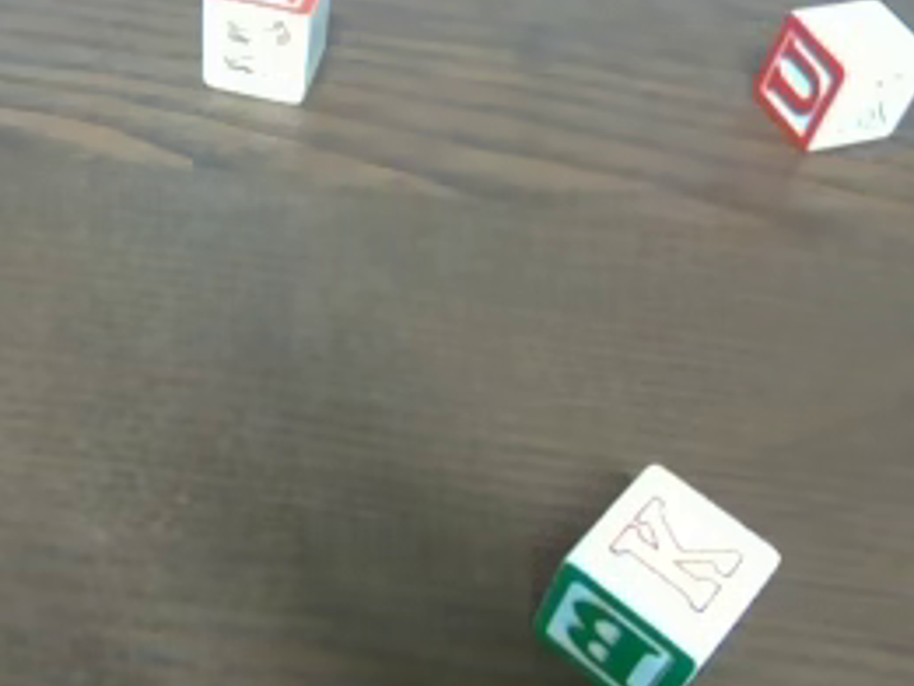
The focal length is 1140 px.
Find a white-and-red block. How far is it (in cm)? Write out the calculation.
Location: (845, 71)
Opposite edges: (788, 21), (895, 128)
Apparent size = √((895 - 788)² + (128 - 21)²) = 151 px
True size ≈ 4.5 cm
Distance from the camera = focal length × true size / apparent size = 1140 × 4.5 / 151 = 34.0 cm
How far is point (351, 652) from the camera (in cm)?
22.4
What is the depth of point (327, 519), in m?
0.24
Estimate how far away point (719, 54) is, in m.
0.36
